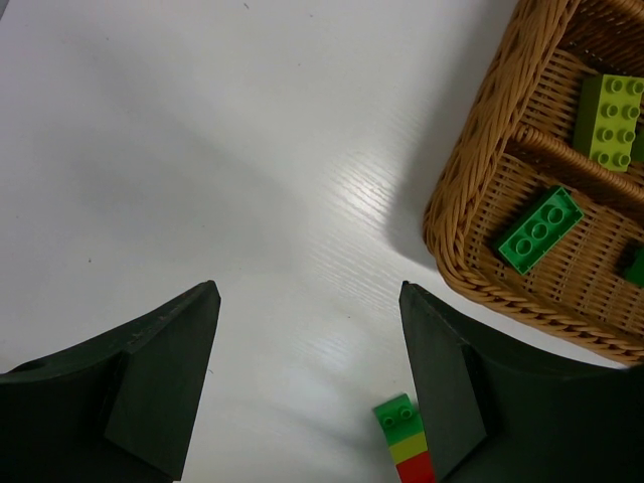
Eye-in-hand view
(1) In comparison with the yellow-green brick at (415, 445), is the green brick at (555, 213) positioned left or right in the photo?
Solution: right
(2) From the green brick at (555, 213), is the yellow-green brick at (415, 445) down or up in the frame?
Solution: down
